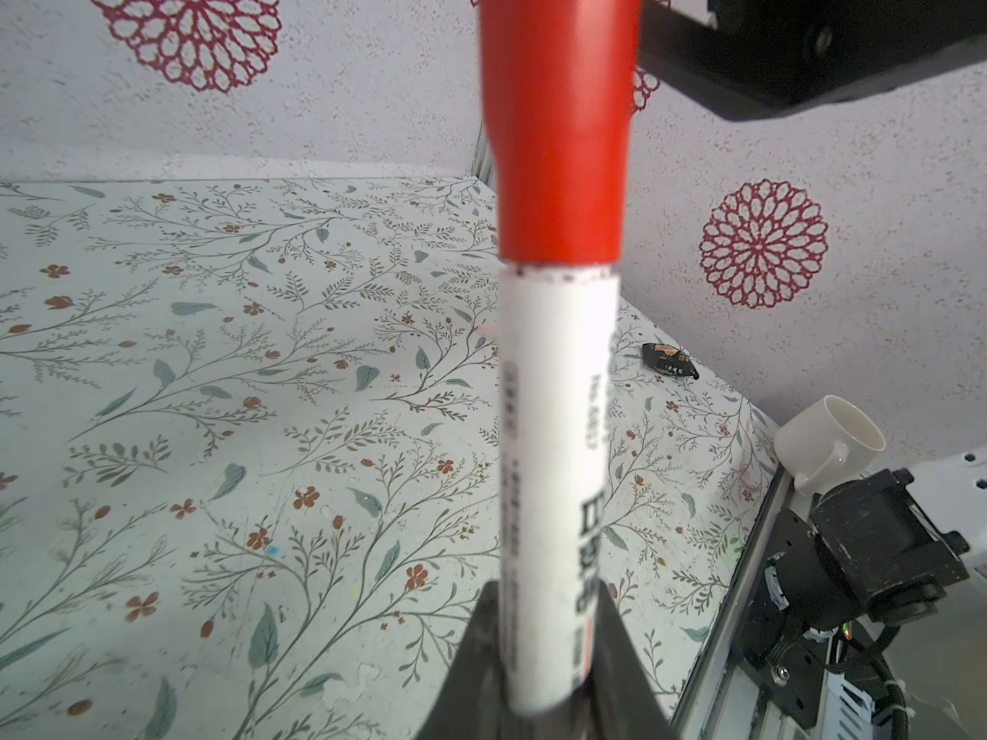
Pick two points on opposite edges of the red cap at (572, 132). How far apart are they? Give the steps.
True size ≈ 1.6 cm
Opposite edges: (488, 132), (628, 132)
Size in pixels = 628 − 488 = 140 px
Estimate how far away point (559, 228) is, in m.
0.05
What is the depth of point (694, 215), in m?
0.65
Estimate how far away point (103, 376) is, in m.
0.30
